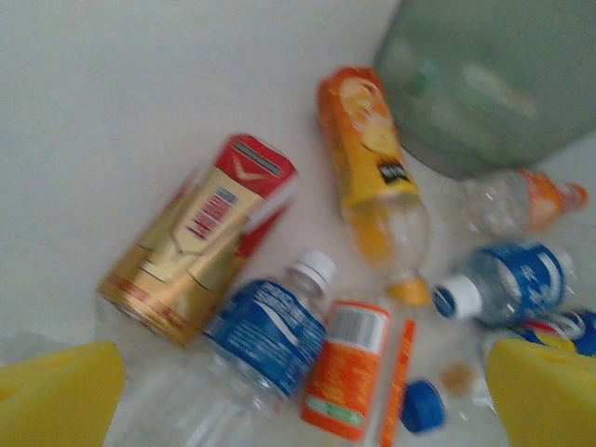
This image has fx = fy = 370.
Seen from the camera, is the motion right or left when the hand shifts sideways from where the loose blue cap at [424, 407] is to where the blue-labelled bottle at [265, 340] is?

left

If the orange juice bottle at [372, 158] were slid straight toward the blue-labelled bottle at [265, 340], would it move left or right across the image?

left

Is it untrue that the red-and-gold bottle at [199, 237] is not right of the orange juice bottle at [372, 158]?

no

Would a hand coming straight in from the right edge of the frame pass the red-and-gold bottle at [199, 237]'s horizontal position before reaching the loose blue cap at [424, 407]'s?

no

